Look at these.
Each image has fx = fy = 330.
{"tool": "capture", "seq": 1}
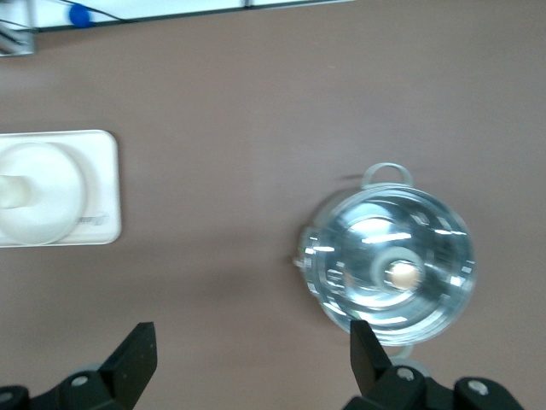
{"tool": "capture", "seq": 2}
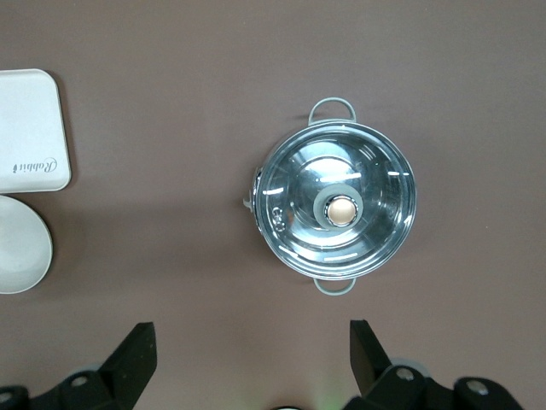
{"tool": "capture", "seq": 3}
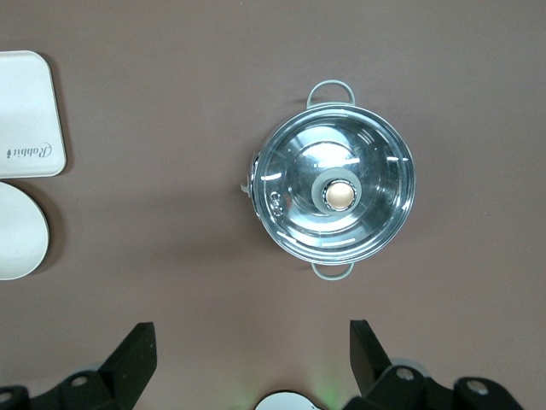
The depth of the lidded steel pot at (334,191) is 44.7cm.
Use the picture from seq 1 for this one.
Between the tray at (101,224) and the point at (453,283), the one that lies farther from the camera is the tray at (101,224).
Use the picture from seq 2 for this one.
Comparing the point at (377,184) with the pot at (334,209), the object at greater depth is the point at (377,184).
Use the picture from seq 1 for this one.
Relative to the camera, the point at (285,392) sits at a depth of 64.1cm.
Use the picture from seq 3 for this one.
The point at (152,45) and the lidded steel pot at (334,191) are 41.6cm apart.
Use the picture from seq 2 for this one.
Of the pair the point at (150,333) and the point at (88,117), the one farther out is the point at (88,117).
